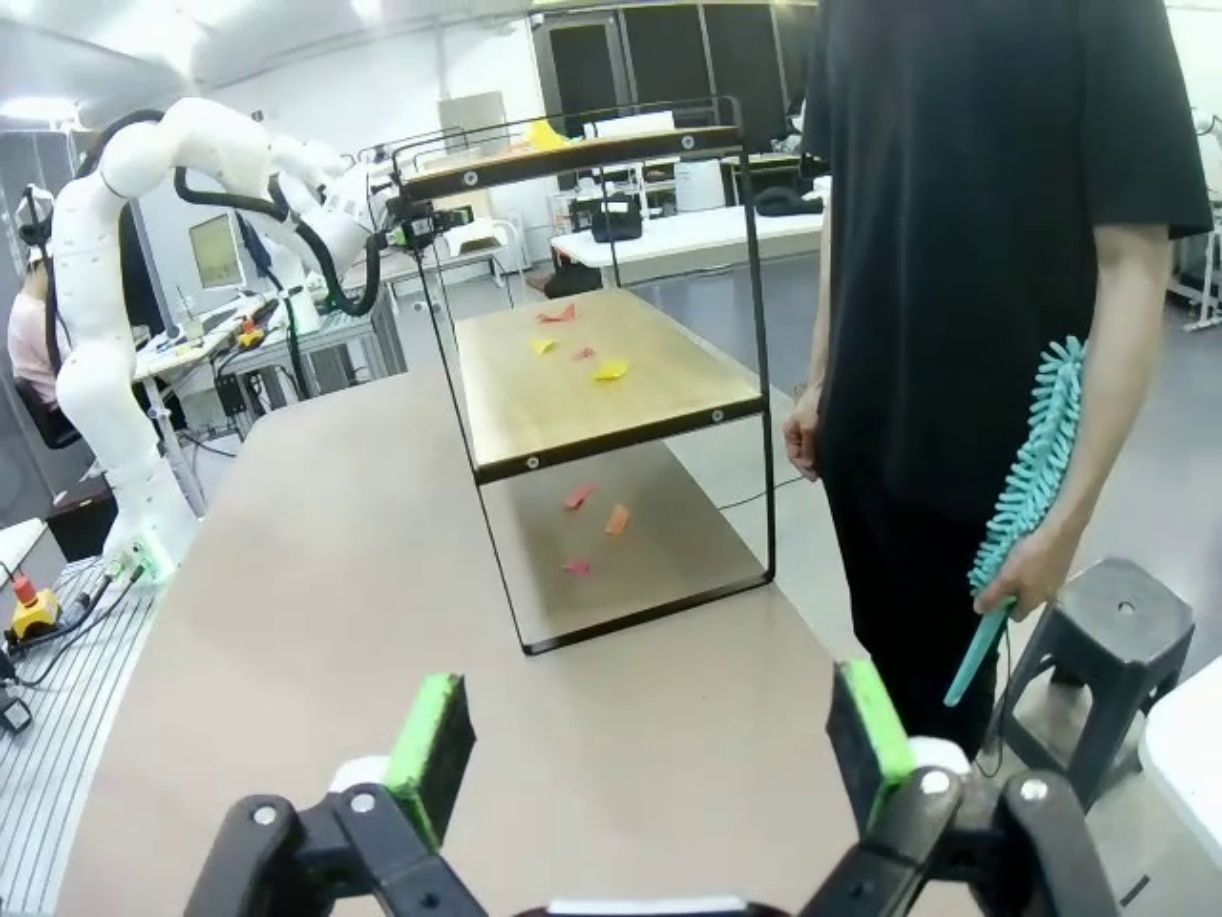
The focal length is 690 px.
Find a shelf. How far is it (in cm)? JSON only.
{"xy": [573, 392], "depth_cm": 52.8}
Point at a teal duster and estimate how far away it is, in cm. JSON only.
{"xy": [1028, 478], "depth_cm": 57.5}
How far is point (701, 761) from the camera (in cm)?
39.9
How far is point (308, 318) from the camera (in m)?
2.31
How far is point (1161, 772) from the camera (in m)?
0.30
